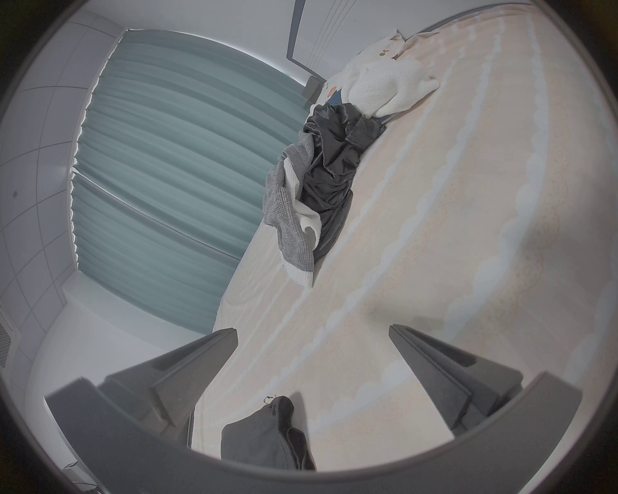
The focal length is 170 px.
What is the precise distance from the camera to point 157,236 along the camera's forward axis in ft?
4.518

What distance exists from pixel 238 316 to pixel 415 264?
600mm

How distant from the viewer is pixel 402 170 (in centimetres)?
16.8

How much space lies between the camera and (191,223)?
141.5 centimetres

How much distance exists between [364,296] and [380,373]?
6.7 centimetres

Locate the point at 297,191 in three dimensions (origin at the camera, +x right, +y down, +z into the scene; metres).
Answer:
(-0.016, -0.082, 0.238)

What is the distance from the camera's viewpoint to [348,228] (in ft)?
0.712

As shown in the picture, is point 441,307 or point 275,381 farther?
point 275,381

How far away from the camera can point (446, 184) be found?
0.112 m

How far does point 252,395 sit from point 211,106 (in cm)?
173.2

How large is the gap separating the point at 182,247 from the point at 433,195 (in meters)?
1.996

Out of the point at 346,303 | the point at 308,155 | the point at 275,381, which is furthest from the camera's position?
the point at 308,155

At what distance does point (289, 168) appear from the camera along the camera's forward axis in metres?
0.237

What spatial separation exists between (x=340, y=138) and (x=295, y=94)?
1379 mm

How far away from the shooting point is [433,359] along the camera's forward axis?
1.98 inches

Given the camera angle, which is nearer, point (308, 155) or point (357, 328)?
point (357, 328)

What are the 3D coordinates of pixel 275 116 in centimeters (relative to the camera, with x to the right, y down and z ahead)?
(-27.3, -106.9, 114.1)

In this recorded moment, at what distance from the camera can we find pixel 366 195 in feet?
0.690

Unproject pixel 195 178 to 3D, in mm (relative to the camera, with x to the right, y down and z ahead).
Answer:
(-999, -609, 1233)

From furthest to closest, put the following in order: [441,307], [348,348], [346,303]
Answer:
[346,303] → [348,348] → [441,307]

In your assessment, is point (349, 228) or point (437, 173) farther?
point (349, 228)

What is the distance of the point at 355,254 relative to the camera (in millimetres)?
182

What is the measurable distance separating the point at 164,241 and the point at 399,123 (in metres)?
2.064
